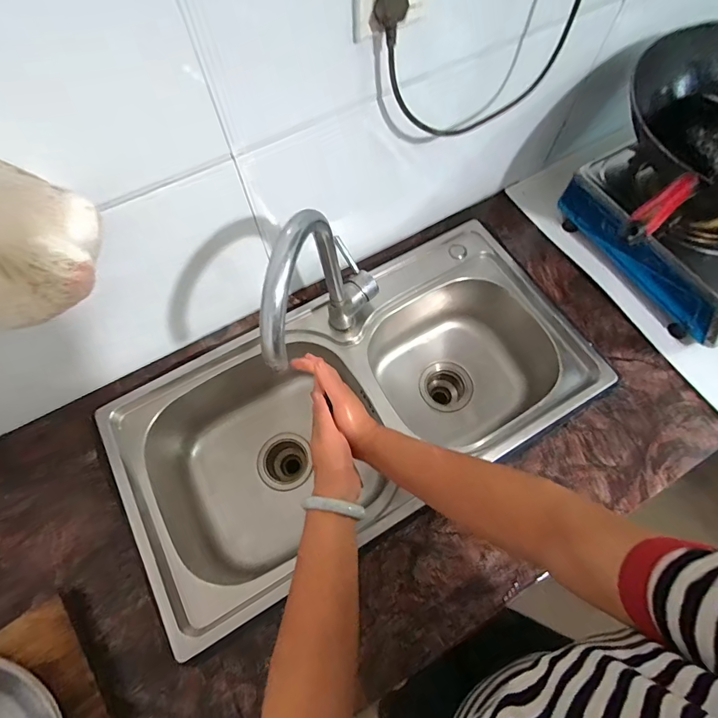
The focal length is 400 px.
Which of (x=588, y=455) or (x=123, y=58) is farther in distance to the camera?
(x=588, y=455)

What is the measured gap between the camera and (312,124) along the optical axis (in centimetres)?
72.7

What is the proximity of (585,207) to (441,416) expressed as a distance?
46.5 cm

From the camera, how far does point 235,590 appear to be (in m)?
0.558

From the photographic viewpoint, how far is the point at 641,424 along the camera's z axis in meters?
0.611

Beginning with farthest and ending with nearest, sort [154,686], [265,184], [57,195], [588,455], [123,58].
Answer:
1. [265,184]
2. [588,455]
3. [154,686]
4. [123,58]
5. [57,195]

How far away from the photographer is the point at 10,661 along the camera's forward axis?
1.546 feet

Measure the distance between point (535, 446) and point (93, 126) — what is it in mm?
686

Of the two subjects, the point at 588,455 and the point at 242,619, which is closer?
the point at 242,619

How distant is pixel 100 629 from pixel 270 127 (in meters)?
0.831

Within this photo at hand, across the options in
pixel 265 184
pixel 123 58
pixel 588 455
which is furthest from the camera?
pixel 265 184

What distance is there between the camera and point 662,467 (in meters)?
0.590

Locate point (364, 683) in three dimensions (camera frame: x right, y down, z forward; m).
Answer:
(0.007, 0.406, 0.497)

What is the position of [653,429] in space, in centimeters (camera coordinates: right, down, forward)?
(45.0, 10.8, 60.8)

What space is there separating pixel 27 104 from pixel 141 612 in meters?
0.598

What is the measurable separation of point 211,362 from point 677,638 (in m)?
0.645

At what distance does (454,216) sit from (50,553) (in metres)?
0.880

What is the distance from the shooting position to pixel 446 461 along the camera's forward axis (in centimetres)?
43.1

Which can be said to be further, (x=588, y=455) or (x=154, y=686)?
(x=588, y=455)

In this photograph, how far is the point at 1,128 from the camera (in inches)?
14.13

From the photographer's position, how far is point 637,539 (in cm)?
32.7

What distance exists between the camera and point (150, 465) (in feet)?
2.039

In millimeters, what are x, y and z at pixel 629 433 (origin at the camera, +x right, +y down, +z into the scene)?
(412, 114, 607)
